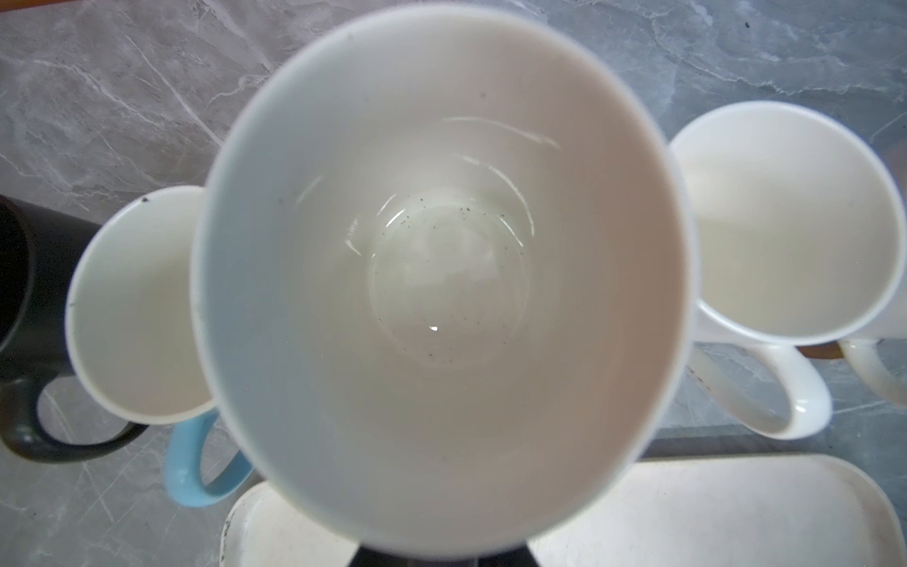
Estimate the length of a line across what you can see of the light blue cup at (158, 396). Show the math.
Physical span ~ 10.8 cm
Edges: (125, 207), (176, 500)
Span in the image = sqrt((176 - 125)**2 + (500 - 207)**2) = 297 px
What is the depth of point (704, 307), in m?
0.106
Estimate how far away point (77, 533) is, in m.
0.215
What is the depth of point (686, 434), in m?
0.197
